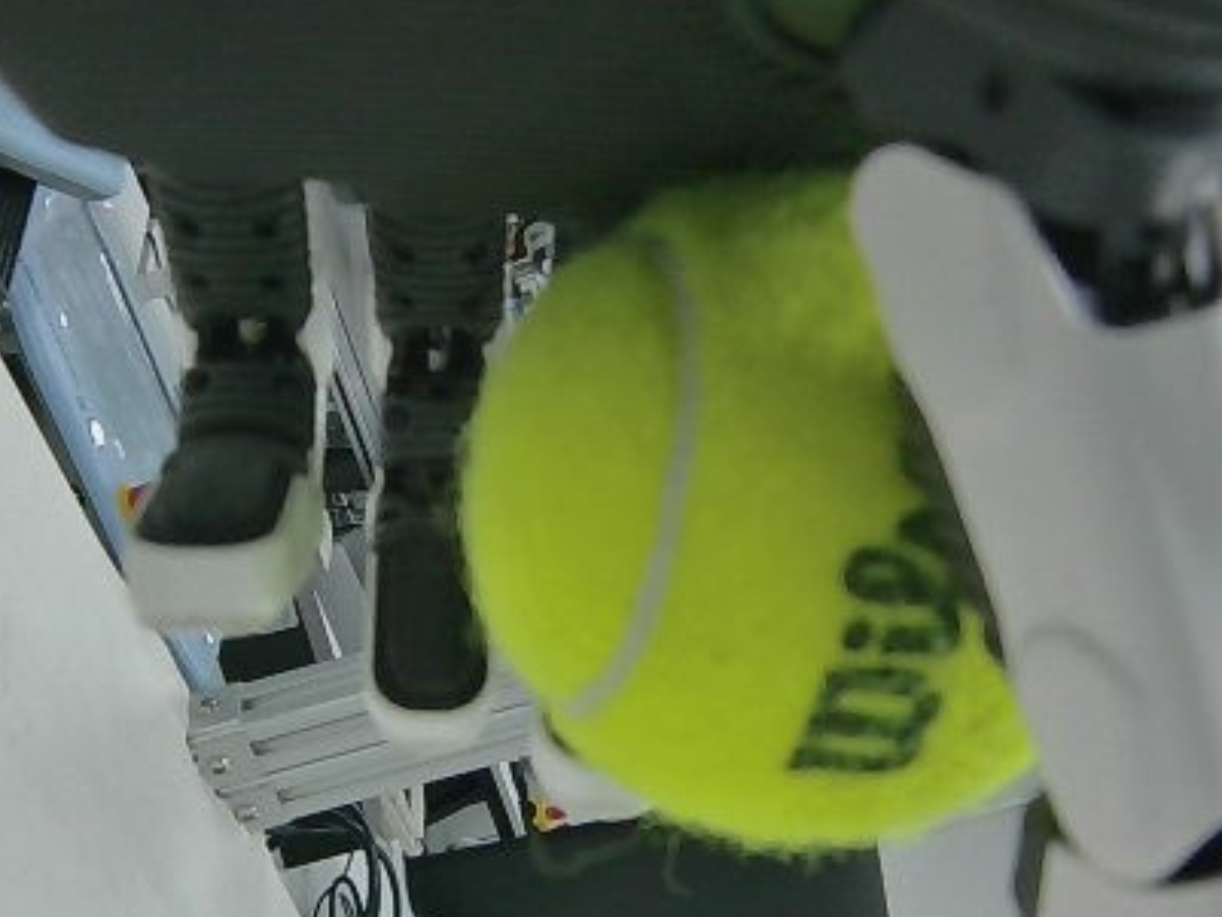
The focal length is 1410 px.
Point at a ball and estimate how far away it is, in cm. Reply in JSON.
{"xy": [732, 549], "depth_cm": 10.3}
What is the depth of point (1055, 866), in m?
0.089
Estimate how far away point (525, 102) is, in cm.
9.4
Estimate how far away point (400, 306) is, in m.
0.165
